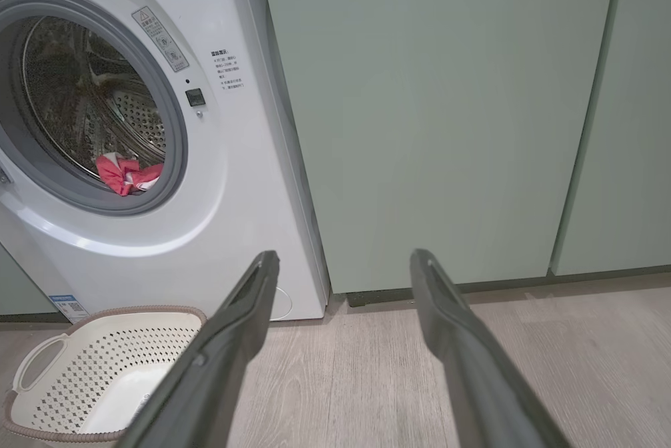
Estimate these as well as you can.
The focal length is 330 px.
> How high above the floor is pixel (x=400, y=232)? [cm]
23.3
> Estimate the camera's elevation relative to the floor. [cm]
56.3
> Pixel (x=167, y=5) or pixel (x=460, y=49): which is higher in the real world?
pixel (x=167, y=5)
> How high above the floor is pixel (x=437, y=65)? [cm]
49.7
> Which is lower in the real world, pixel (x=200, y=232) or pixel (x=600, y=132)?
pixel (x=200, y=232)
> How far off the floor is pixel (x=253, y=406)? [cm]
0.0
